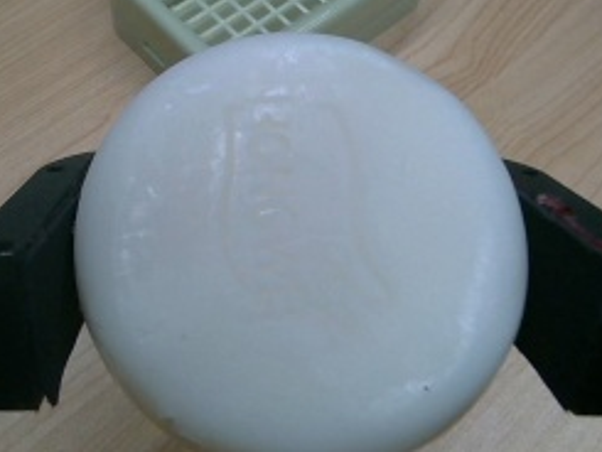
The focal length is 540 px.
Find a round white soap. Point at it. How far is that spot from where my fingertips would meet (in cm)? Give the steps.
Where the fingertips would meet: at (276, 193), depth ≈ 11.4 cm
Round white soap: at (301, 251), depth ≈ 6.9 cm
Forward = object depth - fingertip depth = 6.9 - 11.4 = -4.5 cm
Right of the fingertips ≈ -0.1 cm
Down from the fingertips ≈ 0.5 cm
Distance = √(forward² + right² + down²) = √((-4.5)² + (-0.1)² + 0.5²) = 4.5 cm
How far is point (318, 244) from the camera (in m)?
0.069
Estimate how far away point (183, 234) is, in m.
0.071
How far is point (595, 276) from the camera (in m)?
0.068
